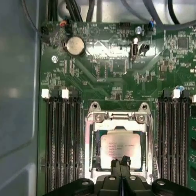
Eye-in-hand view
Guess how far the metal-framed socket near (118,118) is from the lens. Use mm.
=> Approx. 177 millimetres
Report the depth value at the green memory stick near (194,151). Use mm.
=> Approx. 159 millimetres
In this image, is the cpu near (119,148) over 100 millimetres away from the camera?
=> Yes
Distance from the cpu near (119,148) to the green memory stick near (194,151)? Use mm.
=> Approx. 78 millimetres
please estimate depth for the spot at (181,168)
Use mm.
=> Approx. 173 millimetres
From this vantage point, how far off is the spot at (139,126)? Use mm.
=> Approx. 174 millimetres
